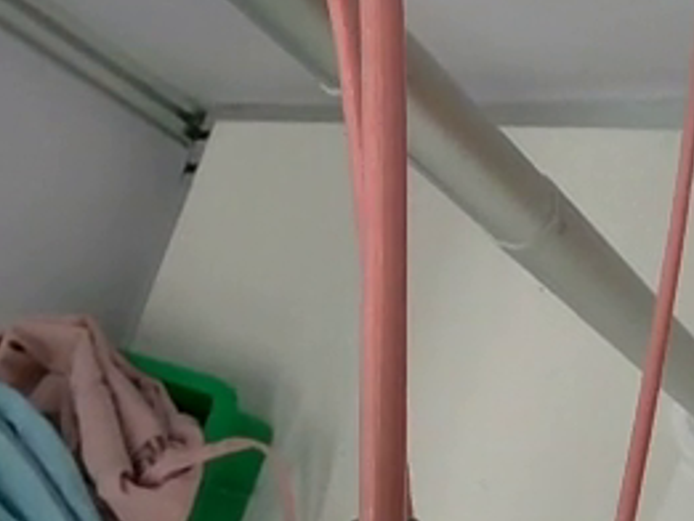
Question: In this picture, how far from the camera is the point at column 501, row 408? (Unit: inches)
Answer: approximately 22.5 inches

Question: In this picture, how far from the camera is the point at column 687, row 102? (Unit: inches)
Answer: approximately 22.7 inches

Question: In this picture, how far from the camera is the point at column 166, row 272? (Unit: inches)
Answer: approximately 31.9 inches

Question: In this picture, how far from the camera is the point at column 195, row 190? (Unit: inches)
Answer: approximately 32.5 inches

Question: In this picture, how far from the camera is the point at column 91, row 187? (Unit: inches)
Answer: approximately 34.0 inches

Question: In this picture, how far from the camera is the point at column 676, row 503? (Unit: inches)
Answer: approximately 18.4 inches

